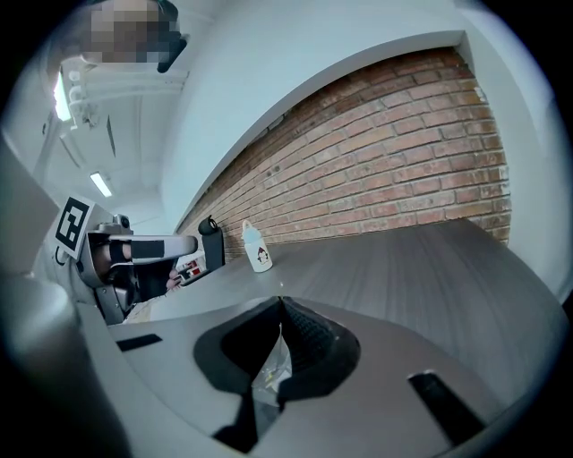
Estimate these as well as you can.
Prompt: 2000 millimetres: is pixel (211,157) farther than that from the camera?
(1) Yes (2) No
Response: 2

Prompt: Tell me the distance between the camera and pixel (191,273).
(1) 1250 millimetres (2) 696 millimetres
Response: 1

Prompt: How long would a straight line from pixel (211,157) to pixel (380,238) be?
(1) 793 millimetres (2) 1147 millimetres
Response: 2

Prompt: From the camera, how far is pixel (305,220)?
(1) 724 millimetres (2) 307 millimetres (3) 472 millimetres (4) 1110 millimetres
Response: 1

Prompt: What depth would a depth sensor at the camera report for pixel (225,146)?
(1) 732 millimetres (2) 3048 millimetres (3) 1493 millimetres
Response: 1

Prompt: which of pixel (380,238) and pixel (340,279) does the camera see from farther away
(1) pixel (380,238) (2) pixel (340,279)
Response: 1

Prompt: I need to know: is pixel (236,228) over 3000 millimetres from the camera?
(1) Yes (2) No
Response: 2

